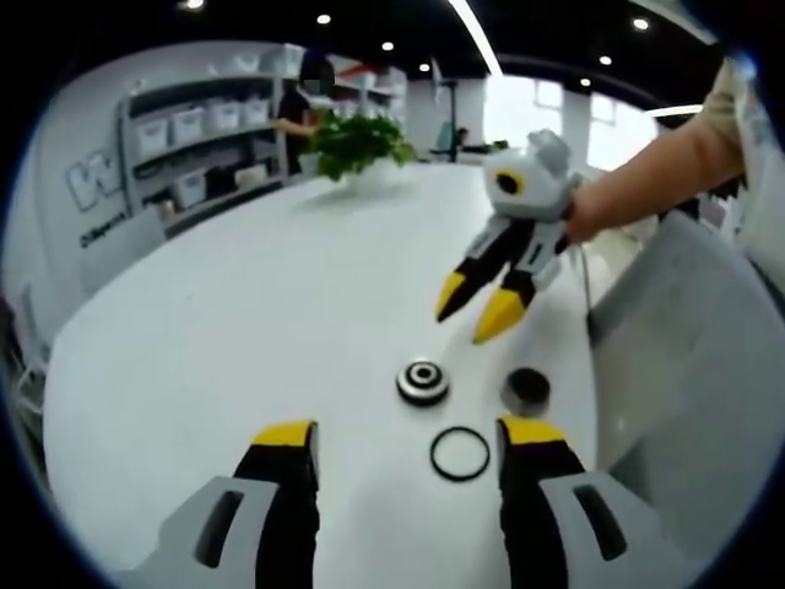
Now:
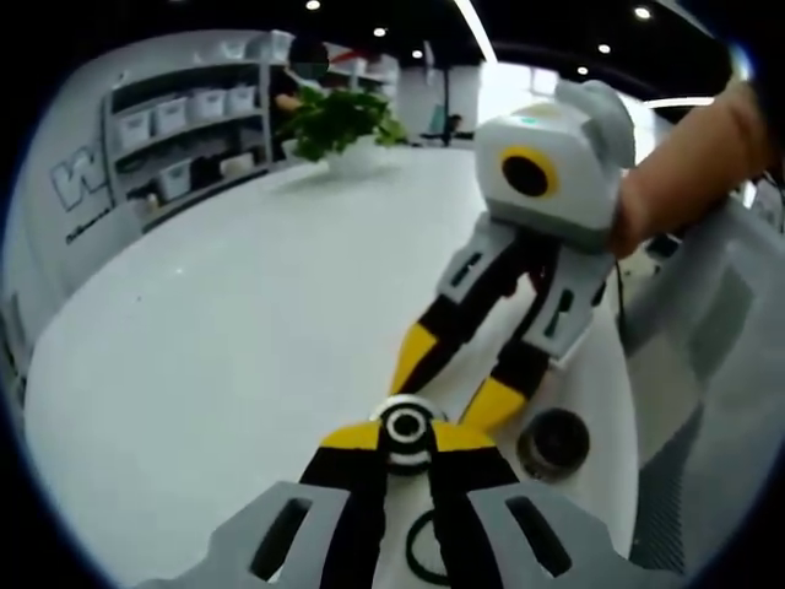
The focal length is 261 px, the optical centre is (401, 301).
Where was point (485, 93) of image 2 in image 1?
[490, 107]
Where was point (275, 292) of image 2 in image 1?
[320, 292]
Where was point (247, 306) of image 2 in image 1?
[298, 302]
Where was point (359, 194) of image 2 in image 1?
[378, 212]
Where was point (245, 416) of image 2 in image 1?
[310, 377]
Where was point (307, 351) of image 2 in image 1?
[353, 333]
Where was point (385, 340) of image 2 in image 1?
[410, 325]
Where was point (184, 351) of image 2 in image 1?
[246, 336]
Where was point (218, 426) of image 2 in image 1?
[287, 385]
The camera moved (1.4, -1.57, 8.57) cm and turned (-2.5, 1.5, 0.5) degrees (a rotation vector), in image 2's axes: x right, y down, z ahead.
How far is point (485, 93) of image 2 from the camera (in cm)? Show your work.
In image 1: (490, 107)
Lens distortion: too large to triangulate
Estimated depth ≈ 337.3 cm
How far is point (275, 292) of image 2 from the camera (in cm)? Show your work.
In image 1: (320, 292)
Lens distortion: too large to triangulate
Estimated depth ≈ 24.9 cm
